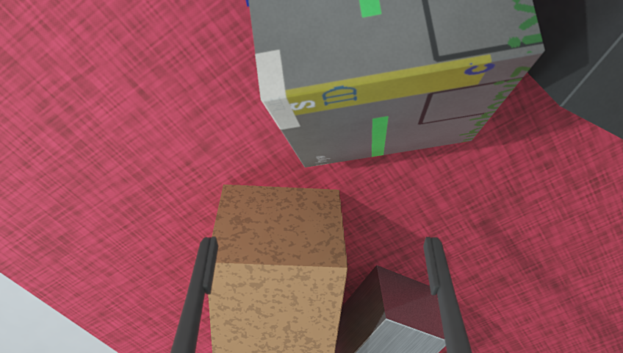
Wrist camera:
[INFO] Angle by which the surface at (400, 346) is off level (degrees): 0
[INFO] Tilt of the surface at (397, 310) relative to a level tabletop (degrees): 90
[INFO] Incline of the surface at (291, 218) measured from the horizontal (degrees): 90
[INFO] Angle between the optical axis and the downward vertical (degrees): 34
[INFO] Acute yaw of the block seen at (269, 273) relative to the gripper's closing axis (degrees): 85
